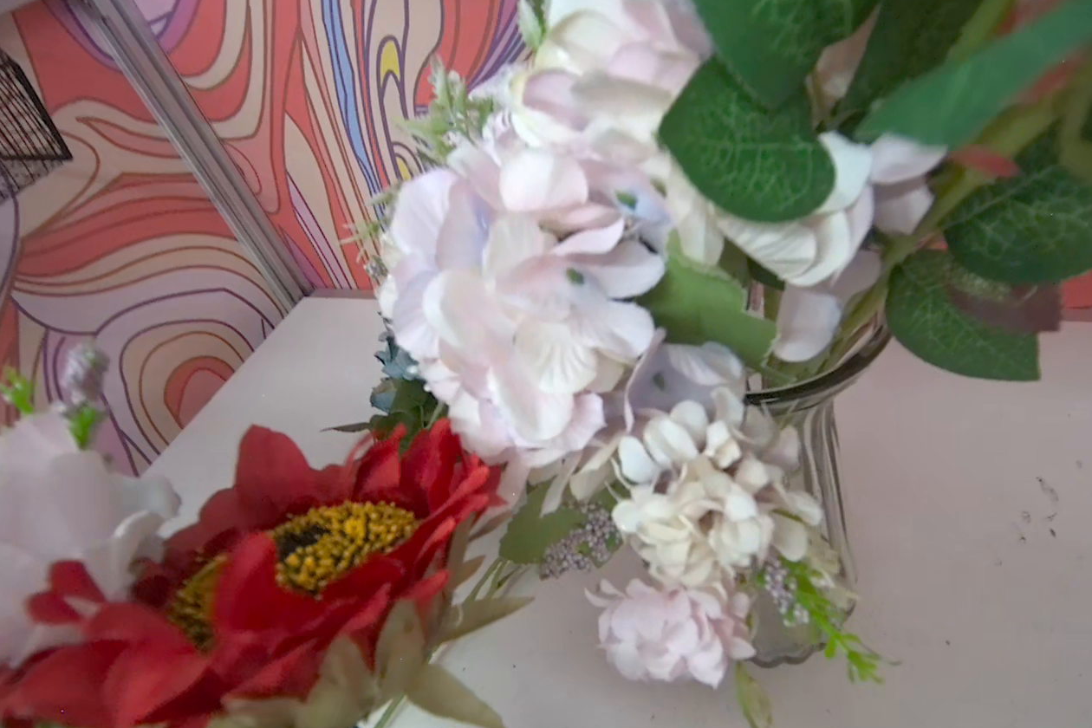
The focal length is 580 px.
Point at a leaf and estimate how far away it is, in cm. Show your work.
Position in the image: (753, 158)
Endpoints: (683, 87), (827, 195)
Size in pixels = √((827 - 683)² + (195 - 87)²) = 180 px
Actual size ≈ 3.4 cm
Distance from the camera = focal length × actual size / size in pixels = 580 × 3.4 / 180 = 11.0 cm
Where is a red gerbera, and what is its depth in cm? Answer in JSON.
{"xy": [308, 548], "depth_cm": 11.4}
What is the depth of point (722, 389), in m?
0.126
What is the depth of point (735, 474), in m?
0.113
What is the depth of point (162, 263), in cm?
69.5
